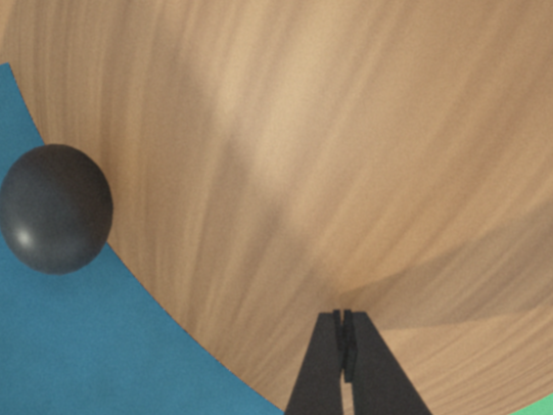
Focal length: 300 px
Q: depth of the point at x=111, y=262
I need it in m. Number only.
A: 0.12
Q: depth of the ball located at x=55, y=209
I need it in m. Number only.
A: 0.07
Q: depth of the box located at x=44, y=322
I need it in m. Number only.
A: 0.08
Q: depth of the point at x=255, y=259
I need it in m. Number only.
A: 0.09
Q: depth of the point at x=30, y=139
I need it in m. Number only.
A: 0.10
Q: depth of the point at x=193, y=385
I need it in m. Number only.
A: 0.13
